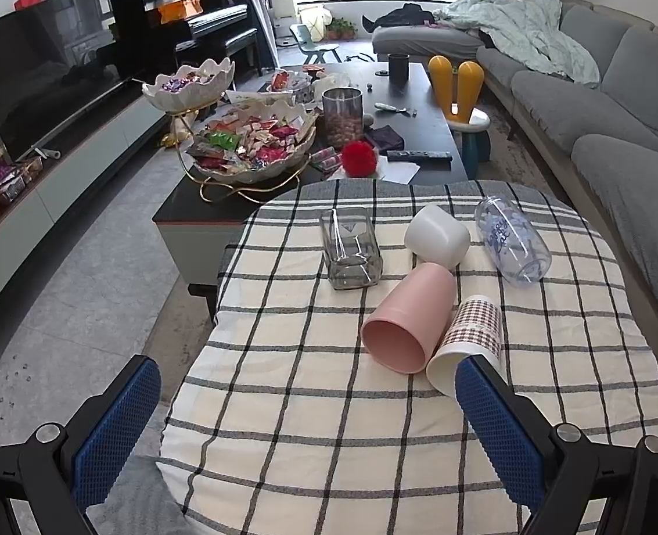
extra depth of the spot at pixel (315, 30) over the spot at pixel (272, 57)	94 cm.
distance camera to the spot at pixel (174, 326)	104 cm.
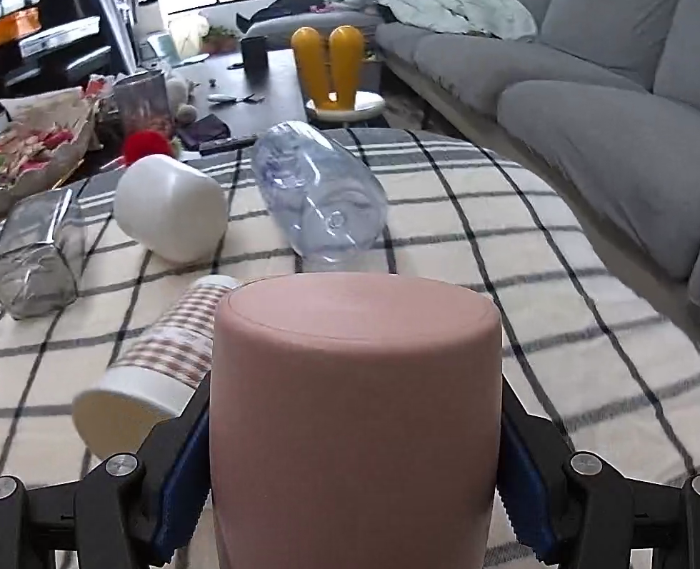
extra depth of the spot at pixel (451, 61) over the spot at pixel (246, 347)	119 cm.
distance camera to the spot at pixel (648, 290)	64 cm.
